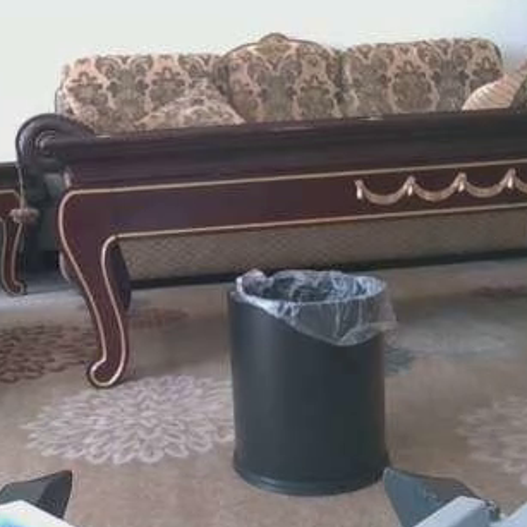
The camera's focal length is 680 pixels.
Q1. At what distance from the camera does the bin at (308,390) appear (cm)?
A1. Around 86.7 cm

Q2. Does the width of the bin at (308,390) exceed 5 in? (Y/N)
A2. Y

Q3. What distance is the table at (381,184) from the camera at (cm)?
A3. Around 139.4 cm

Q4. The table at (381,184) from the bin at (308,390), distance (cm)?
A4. Around 69.0 cm

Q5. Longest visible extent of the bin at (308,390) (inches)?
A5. Around 12.5 in

